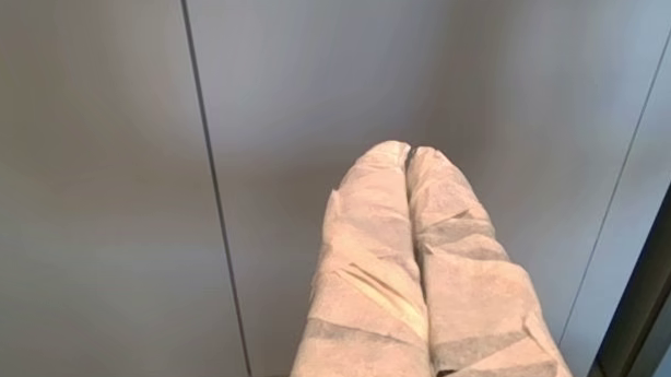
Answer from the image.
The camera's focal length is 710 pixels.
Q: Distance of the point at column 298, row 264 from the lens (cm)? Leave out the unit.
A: 87.0
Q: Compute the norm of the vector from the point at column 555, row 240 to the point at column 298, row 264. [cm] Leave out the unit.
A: 32.2
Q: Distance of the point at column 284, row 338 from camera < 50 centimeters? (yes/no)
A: no
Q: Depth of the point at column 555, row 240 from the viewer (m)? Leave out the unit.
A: 0.898
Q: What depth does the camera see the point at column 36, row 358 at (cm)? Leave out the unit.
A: 93.8
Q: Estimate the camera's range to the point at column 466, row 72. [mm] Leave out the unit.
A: 705
